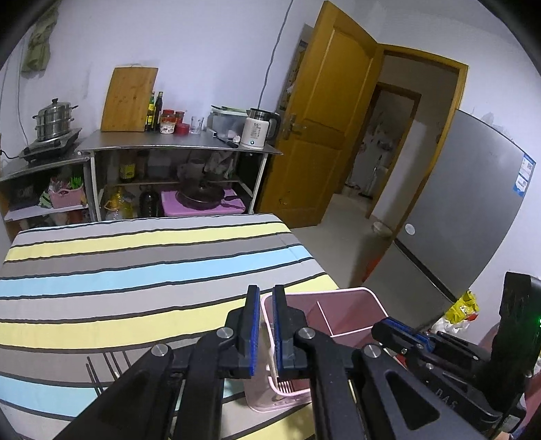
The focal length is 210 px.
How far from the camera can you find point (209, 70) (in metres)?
1.144

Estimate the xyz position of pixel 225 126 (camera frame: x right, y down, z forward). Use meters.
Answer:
(-0.289, -0.615, 1.273)

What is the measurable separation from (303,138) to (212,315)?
1.406m

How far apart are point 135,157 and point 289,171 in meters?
1.096

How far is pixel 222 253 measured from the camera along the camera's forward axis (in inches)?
16.75

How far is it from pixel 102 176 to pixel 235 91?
107.3 cm

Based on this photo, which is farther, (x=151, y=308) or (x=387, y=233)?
(x=387, y=233)

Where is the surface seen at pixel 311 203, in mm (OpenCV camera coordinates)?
(379, -156, 1935)

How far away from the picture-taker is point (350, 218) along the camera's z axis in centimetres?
267.1

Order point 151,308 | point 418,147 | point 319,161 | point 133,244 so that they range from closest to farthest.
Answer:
point 151,308 < point 133,244 < point 319,161 < point 418,147

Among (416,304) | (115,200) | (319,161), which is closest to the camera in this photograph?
(416,304)

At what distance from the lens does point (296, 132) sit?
1381 millimetres

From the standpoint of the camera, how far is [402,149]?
2.334 meters

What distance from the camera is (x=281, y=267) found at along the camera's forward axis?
0.442 meters

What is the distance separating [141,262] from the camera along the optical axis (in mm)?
335

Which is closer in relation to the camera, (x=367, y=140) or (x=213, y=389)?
(x=213, y=389)

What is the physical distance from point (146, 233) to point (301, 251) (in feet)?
1.186

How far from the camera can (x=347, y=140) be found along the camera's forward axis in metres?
1.706

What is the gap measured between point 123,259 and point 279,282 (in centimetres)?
31.0

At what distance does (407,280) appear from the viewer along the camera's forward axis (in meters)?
0.888

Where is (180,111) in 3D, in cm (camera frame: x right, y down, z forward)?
(-60.6, -75.4, 121.7)

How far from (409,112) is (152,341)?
11.852 ft

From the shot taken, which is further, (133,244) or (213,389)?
(133,244)
